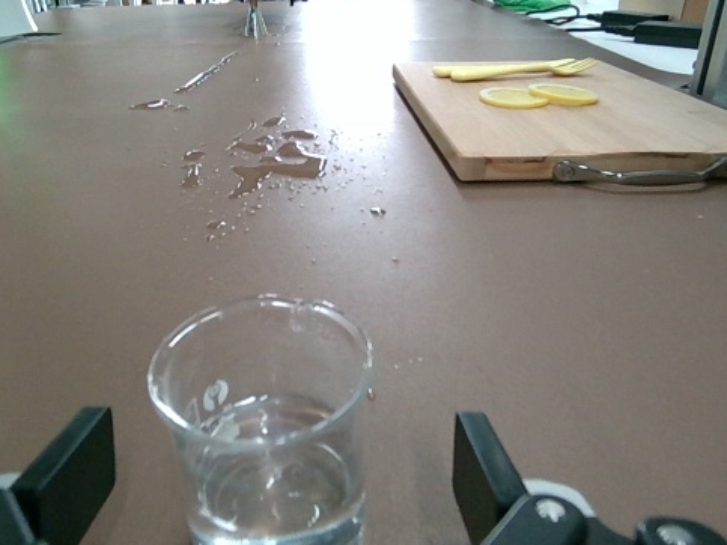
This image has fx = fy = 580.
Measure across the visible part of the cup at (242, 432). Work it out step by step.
Physical span: about 5.9 cm
Edge pixels: (170, 432), (361, 432)
Span in the image = 361 - 170 = 191 px
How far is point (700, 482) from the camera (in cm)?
16.5
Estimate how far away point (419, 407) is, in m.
0.196
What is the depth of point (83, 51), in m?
0.910
